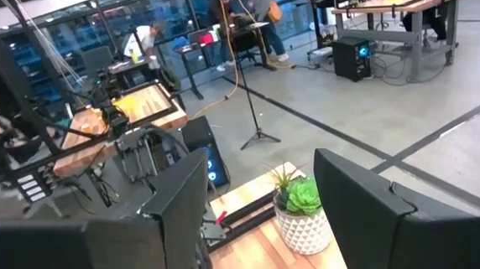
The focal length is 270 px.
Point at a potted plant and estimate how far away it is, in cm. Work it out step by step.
Position in the image: (306, 231)
Endpoints: (286, 172), (312, 253)
Apparent size = √((312 - 286)² + (253 - 172)²) = 85 px
Real size ≈ 20.0 cm
Distance from the camera = focal length × real size / apparent size = 270 × 20.0 / 85 = 63.5 cm
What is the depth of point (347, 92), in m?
3.390
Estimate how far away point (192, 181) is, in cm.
7.9
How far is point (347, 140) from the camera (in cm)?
251.2
